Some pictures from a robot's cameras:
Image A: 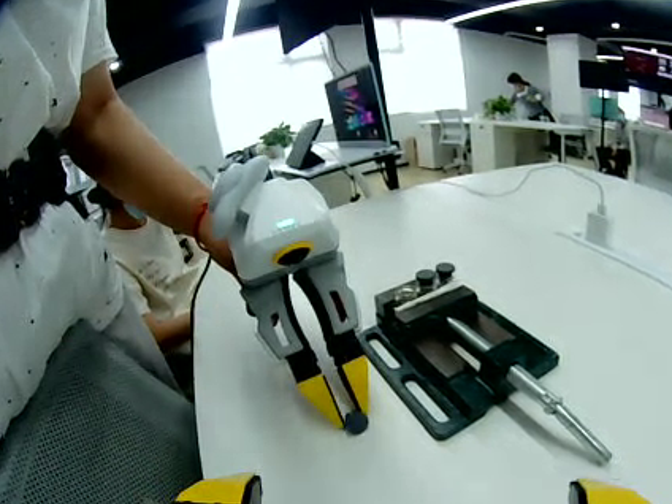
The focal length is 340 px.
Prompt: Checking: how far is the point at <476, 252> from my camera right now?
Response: About 0.452 metres

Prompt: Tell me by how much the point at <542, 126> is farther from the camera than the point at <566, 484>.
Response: About 2.520 metres

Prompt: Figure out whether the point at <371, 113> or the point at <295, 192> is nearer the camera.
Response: The point at <295, 192>

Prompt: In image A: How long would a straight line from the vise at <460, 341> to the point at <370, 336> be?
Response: About 0.100 metres

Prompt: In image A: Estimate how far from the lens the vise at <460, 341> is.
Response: About 0.256 metres

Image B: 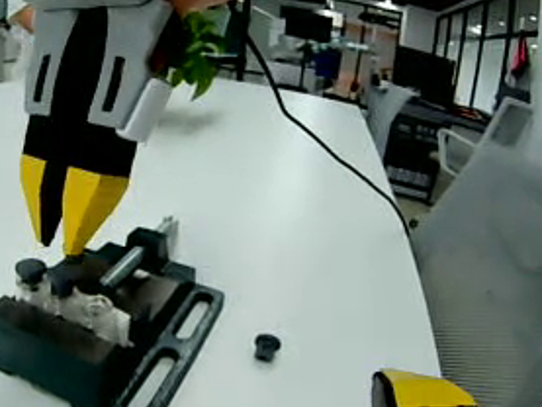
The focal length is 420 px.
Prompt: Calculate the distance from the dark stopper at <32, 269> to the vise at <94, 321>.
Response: About 0.048 metres

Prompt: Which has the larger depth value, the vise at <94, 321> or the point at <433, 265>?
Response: The point at <433, 265>

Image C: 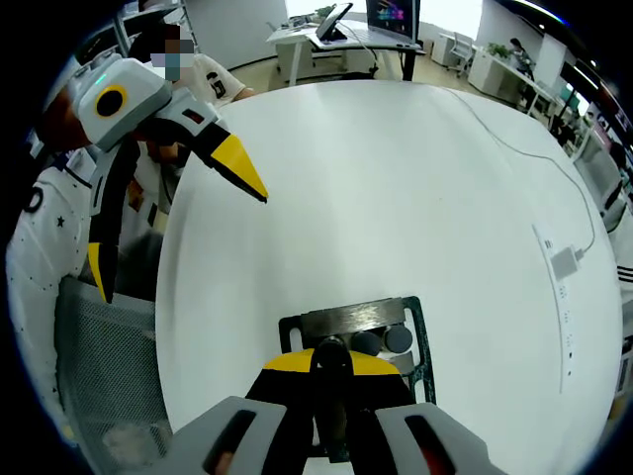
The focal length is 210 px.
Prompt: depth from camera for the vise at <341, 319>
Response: About 0.149 metres

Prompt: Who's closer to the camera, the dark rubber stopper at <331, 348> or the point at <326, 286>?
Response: The dark rubber stopper at <331, 348>

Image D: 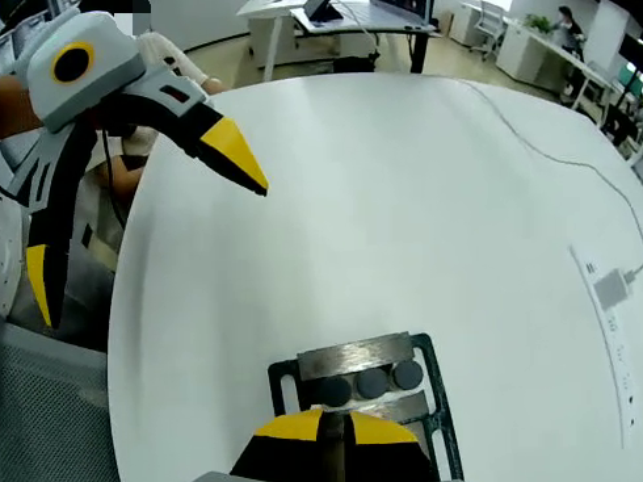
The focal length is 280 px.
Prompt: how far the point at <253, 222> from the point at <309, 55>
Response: About 2.761 metres

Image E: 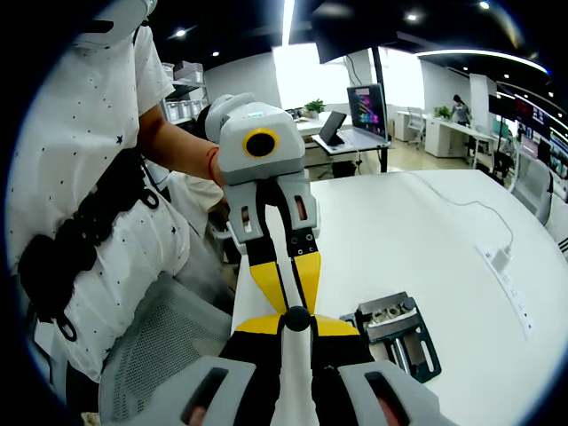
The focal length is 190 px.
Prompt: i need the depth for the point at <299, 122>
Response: About 2.258 metres

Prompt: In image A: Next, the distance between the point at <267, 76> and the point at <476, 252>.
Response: About 4.268 metres

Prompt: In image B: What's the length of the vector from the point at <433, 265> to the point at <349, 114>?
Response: About 1.144 metres

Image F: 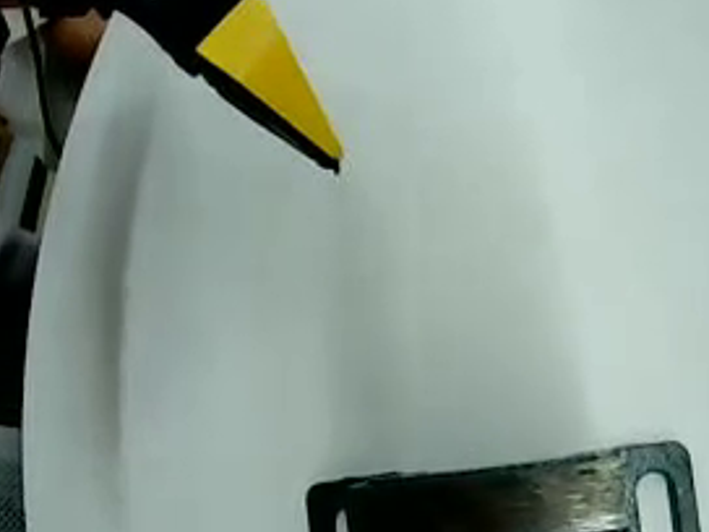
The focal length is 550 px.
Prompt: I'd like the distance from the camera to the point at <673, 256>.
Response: About 0.181 metres

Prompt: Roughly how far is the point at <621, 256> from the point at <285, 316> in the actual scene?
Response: About 0.134 metres

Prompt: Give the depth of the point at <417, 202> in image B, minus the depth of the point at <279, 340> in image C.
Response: 2.886 metres

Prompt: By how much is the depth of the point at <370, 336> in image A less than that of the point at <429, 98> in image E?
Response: 2.477 metres

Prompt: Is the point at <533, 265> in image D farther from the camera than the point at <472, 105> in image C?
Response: No

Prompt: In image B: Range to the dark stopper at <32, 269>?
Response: About 0.201 metres

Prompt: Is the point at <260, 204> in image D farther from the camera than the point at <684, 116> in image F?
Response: Yes

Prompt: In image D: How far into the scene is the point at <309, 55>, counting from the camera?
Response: About 2.341 metres

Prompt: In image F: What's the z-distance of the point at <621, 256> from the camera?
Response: About 0.188 metres

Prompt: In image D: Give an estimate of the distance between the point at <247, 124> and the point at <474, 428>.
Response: About 0.466 metres

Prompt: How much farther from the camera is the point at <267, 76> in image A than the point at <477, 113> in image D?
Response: 3.465 metres

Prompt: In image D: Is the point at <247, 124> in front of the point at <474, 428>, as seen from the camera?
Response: No

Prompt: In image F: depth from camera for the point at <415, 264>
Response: About 0.213 metres

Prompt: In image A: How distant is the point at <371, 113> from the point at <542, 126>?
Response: About 2.716 metres

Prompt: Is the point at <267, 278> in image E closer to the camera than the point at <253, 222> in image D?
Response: Yes

